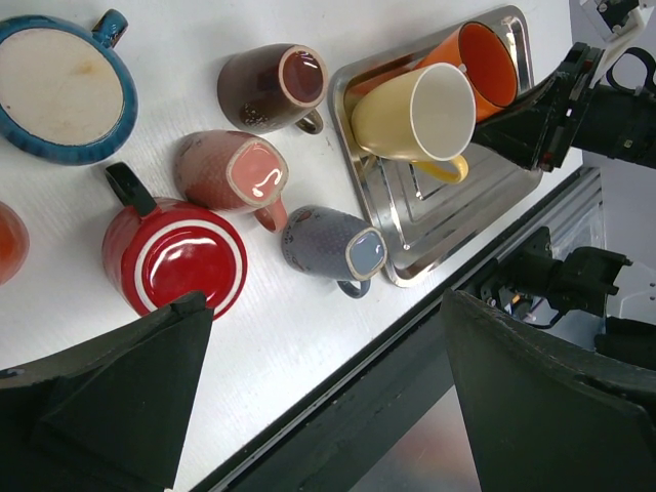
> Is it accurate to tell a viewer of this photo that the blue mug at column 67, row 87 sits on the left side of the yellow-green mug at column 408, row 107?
yes
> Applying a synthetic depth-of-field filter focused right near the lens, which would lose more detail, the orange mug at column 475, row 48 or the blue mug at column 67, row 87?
the orange mug
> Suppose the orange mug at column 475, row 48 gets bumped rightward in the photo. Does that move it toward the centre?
no
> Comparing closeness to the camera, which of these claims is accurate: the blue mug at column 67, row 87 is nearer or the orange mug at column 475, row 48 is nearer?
the blue mug is nearer
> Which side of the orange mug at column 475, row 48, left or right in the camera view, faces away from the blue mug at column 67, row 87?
right
